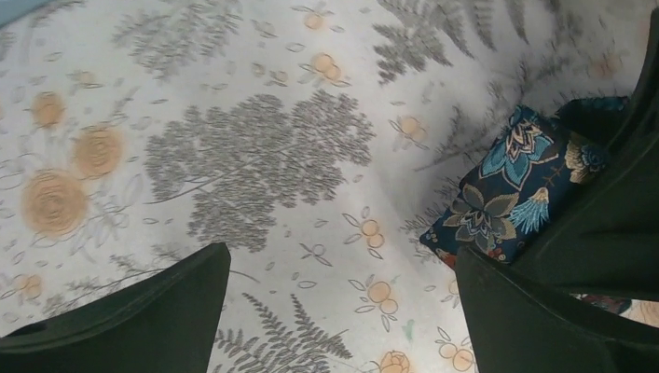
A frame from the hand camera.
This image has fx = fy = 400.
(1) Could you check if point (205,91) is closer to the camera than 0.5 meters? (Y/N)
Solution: Y
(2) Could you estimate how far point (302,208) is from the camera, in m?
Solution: 0.228 meters
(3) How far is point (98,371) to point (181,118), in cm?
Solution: 18.4 centimeters
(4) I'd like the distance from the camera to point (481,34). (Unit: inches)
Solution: 8.6 inches
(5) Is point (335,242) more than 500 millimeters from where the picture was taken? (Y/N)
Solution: N
